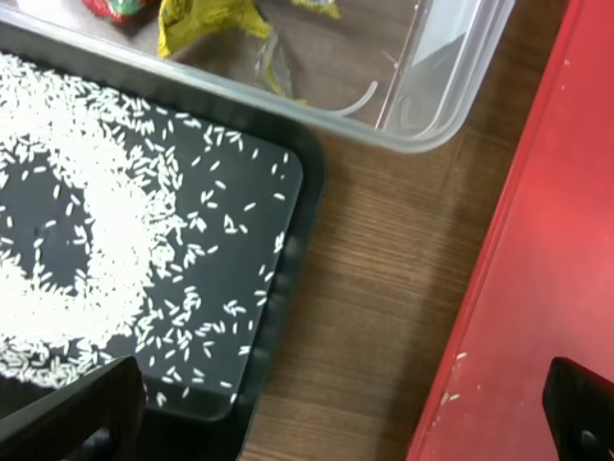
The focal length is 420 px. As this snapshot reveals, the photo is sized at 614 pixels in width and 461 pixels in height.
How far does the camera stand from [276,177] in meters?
0.231

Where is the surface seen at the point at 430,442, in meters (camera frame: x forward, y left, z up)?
(0.252, -0.077, -0.133)

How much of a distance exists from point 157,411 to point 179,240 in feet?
0.327

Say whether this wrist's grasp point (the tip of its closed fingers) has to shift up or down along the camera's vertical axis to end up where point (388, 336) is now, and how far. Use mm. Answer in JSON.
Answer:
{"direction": "down", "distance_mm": 29}

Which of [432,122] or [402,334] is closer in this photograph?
[432,122]

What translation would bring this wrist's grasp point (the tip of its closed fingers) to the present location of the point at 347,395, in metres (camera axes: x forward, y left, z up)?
(0.155, -0.016, -0.065)

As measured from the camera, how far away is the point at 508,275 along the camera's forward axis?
0.242m

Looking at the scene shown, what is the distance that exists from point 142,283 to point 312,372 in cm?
10.8

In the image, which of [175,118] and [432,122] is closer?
[432,122]

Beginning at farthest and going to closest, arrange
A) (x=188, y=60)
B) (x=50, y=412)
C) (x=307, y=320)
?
(x=307, y=320)
(x=188, y=60)
(x=50, y=412)

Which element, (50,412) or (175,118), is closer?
(50,412)

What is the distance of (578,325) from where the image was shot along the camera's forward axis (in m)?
0.247

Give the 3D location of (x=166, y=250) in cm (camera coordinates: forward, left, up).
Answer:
(23.3, 7.5, -1.1)

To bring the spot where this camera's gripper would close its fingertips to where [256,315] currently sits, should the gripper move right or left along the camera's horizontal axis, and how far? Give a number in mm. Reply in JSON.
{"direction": "left", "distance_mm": 37}

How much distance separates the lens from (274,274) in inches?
9.34

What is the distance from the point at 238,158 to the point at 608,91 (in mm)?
221

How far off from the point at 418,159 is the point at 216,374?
0.556 ft

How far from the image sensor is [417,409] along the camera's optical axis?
25.2cm

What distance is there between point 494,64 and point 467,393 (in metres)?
0.199

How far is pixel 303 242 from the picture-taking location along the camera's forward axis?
23.0 cm

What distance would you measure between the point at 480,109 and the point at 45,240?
249 mm

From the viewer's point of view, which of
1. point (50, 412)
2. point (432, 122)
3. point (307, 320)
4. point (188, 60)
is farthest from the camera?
point (307, 320)

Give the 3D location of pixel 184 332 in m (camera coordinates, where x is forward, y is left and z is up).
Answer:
(0.239, 0.067, -0.057)

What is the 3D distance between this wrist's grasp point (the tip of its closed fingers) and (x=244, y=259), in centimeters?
14.8

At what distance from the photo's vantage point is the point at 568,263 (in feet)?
0.793

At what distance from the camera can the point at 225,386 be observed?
0.244 m

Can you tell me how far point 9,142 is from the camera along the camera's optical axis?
0.737 feet
